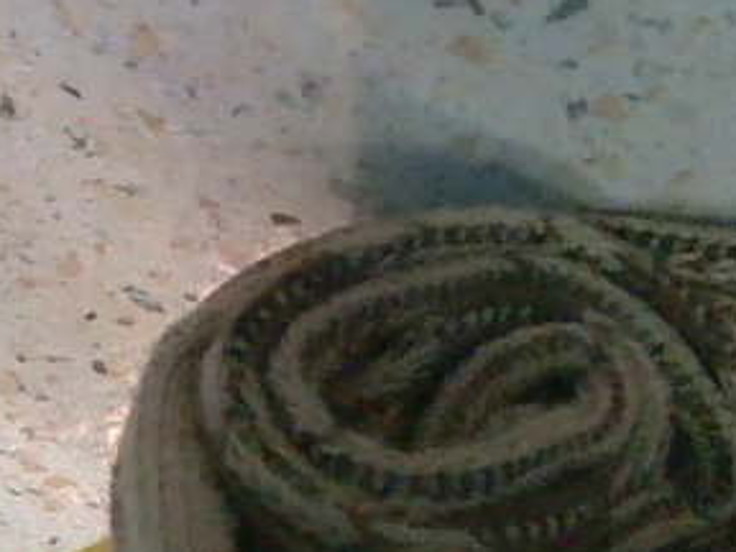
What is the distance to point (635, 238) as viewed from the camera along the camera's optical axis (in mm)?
80

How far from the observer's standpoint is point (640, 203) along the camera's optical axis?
0.258 feet

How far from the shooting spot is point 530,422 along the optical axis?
0.078 m

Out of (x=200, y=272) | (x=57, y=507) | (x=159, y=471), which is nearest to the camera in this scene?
(x=159, y=471)

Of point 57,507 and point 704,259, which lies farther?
point 57,507

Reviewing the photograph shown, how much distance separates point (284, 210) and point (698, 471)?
0.131ft

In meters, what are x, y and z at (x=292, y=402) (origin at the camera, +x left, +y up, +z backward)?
(0.005, -0.009, -0.074)

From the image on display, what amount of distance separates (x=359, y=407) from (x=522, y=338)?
0.014m

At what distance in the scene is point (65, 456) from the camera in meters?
0.124

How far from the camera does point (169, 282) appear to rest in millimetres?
95

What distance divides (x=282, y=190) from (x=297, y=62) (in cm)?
1.4

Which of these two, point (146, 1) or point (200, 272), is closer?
point (146, 1)

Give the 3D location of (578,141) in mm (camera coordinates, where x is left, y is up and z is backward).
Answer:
(-16, 10, -75)

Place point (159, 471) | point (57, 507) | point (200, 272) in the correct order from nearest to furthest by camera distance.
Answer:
point (159, 471), point (200, 272), point (57, 507)

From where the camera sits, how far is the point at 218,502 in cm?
7.0

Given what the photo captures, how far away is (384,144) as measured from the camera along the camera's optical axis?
3.07 inches

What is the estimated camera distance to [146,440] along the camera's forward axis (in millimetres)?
73

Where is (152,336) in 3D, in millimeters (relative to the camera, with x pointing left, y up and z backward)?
(22, -6, -102)

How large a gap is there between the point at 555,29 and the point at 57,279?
0.056 meters

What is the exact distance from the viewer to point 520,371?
8.0cm
